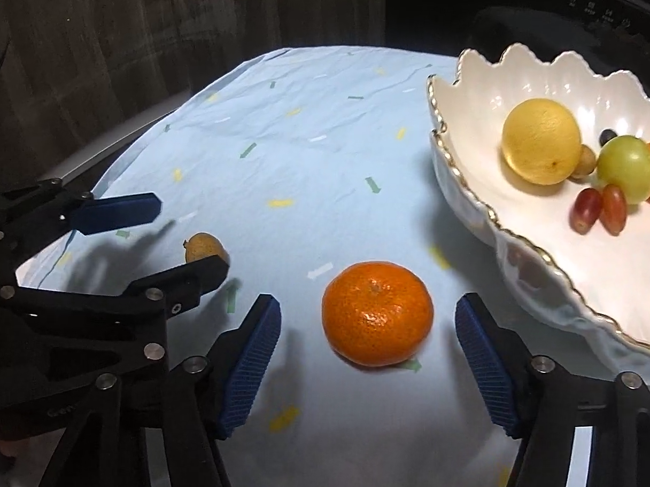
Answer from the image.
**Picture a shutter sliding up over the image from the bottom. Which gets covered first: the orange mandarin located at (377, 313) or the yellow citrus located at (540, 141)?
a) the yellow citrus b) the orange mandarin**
b) the orange mandarin

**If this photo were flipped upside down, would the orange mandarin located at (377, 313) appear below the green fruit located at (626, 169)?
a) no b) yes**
a) no

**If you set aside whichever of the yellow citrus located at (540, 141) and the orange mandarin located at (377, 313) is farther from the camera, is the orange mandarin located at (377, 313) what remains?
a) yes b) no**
a) yes

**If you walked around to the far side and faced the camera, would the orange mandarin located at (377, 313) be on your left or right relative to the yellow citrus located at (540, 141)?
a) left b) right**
b) right

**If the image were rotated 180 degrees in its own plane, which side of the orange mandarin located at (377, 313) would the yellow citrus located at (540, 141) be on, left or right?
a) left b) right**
a) left

